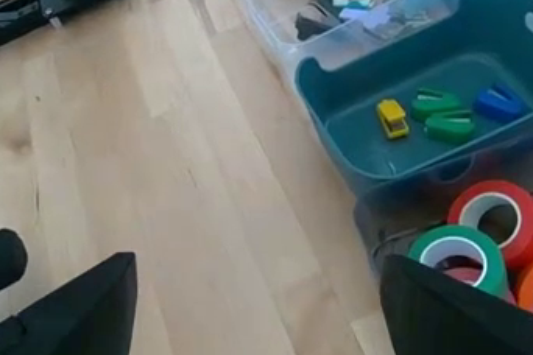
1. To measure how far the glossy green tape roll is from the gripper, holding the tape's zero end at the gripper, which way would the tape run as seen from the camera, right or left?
right
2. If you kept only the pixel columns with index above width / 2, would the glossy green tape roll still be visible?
yes
